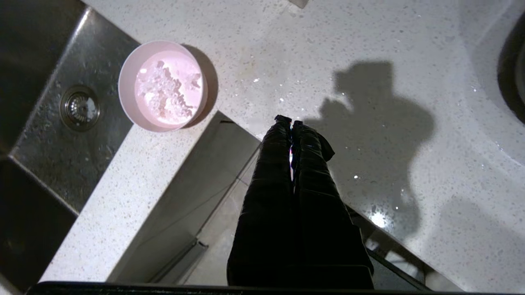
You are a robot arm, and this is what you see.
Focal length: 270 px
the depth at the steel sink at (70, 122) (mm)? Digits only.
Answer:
682
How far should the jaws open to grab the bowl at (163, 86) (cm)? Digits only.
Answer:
11.9
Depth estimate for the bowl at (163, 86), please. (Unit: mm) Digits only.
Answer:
373
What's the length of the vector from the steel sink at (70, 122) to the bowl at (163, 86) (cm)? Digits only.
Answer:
47.2
